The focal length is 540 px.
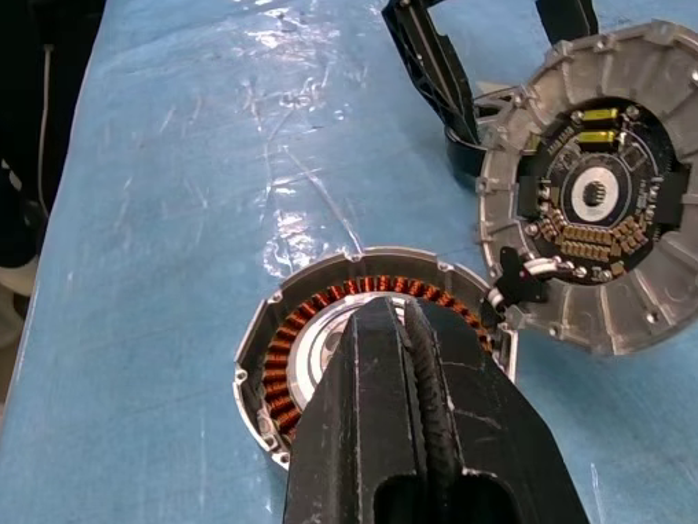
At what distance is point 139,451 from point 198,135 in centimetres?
21.8

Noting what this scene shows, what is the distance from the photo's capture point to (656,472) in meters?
0.172

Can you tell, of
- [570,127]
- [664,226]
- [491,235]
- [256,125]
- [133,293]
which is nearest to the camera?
[664,226]

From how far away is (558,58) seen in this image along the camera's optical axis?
0.164m

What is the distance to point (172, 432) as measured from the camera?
20.7 centimetres

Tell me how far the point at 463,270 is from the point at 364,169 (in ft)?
0.402

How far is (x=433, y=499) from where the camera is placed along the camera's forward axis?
0.063 metres

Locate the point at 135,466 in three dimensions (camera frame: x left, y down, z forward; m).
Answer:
(0.079, 0.076, 0.199)

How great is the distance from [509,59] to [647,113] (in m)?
0.225

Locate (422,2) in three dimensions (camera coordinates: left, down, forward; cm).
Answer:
(-3.0, -10.6, 22.2)

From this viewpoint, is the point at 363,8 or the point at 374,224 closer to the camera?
the point at 374,224

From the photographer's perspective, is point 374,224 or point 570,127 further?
point 374,224

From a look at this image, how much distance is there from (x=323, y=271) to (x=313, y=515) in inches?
5.43

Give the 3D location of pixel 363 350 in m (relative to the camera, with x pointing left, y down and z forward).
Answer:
(-0.002, 0.013, 0.078)

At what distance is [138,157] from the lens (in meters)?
0.348

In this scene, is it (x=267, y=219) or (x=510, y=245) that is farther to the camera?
(x=267, y=219)

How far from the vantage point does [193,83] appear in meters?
0.406

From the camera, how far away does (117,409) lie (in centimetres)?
21.8

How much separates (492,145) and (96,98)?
345mm

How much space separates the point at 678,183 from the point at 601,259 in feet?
0.095

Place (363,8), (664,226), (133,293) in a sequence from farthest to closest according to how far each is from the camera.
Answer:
(363,8)
(133,293)
(664,226)

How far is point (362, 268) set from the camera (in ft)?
0.652

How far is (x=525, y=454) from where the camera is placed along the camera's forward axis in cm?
6.3
